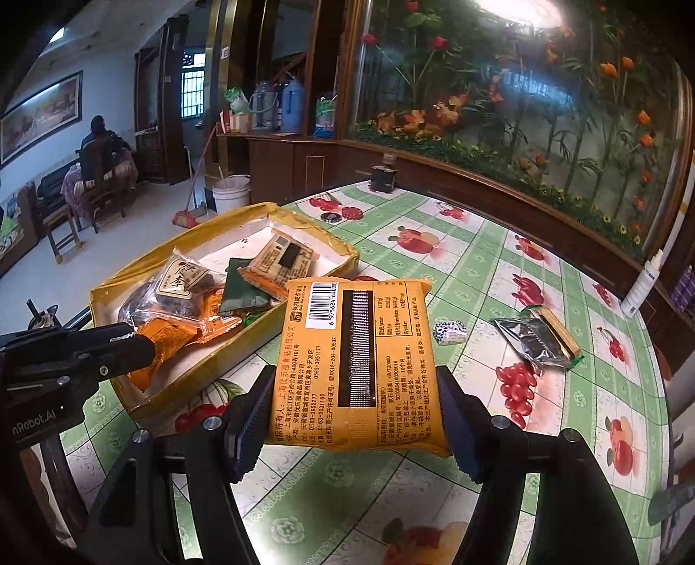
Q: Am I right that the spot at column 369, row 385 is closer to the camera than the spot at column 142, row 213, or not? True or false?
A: true
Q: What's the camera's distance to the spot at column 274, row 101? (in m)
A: That's 1.267 meters.
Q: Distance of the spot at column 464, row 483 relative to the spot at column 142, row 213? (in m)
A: 3.202 meters or so.
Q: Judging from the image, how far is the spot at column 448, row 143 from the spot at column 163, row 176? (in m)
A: Best guess: 3.574 meters.
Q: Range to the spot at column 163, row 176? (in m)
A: It's roughly 2.667 meters from the lens.
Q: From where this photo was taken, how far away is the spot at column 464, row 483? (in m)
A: Estimated at 0.157 meters.
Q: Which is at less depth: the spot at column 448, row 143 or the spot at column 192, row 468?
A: The spot at column 192, row 468 sits closer.
